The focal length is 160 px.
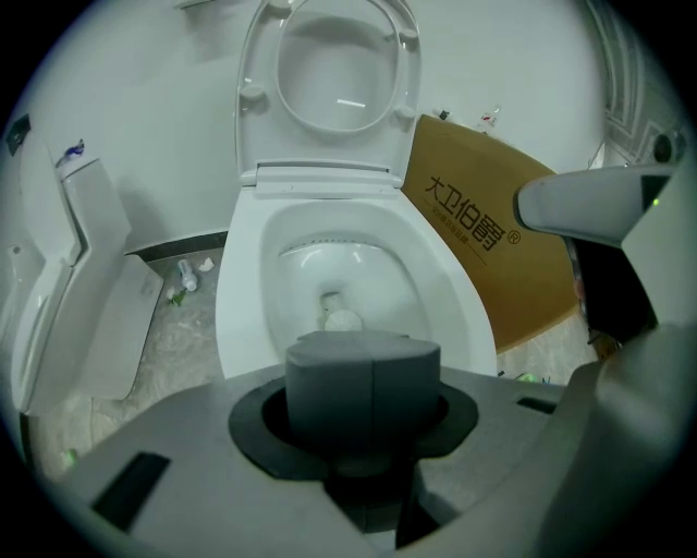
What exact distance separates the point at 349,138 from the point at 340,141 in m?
0.019

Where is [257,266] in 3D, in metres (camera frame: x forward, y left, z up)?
(0.181, 0.111, 0.013)

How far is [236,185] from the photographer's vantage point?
54.7cm

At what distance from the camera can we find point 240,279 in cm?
16.5

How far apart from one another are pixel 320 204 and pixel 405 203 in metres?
0.196

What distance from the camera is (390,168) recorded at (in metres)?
0.362

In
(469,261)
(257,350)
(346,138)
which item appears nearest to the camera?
(257,350)

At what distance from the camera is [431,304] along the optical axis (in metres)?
0.252

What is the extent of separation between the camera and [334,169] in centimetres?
32.7

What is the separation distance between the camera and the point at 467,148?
36.1 centimetres

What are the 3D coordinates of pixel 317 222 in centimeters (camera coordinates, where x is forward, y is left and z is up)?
(34.0, 7.1, 11.8)

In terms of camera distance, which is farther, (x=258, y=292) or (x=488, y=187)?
(x=488, y=187)

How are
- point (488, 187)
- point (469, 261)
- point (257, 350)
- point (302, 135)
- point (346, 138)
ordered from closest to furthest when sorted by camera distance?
point (257, 350) → point (302, 135) → point (346, 138) → point (488, 187) → point (469, 261)

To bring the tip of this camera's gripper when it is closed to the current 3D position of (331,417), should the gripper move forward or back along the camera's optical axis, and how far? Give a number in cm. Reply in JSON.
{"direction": "back", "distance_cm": 5.1}

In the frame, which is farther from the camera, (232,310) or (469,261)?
(469,261)

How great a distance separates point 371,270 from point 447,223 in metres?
0.336

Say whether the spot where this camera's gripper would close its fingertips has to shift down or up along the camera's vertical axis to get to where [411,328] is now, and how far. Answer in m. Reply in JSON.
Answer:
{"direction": "down", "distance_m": 0.048}

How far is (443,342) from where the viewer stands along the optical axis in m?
0.208

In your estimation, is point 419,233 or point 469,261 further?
point 469,261

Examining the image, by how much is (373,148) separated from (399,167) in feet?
0.273

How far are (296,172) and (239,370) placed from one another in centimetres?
34.5

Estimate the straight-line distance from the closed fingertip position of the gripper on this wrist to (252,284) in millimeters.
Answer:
136

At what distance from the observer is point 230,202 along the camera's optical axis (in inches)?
23.15

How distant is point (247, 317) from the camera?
14.2 centimetres

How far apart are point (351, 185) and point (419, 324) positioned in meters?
0.318

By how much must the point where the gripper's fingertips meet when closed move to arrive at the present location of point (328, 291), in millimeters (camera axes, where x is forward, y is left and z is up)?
(358, 72, 13)

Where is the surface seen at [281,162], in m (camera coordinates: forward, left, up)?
(0.286, 0.143, 0.238)
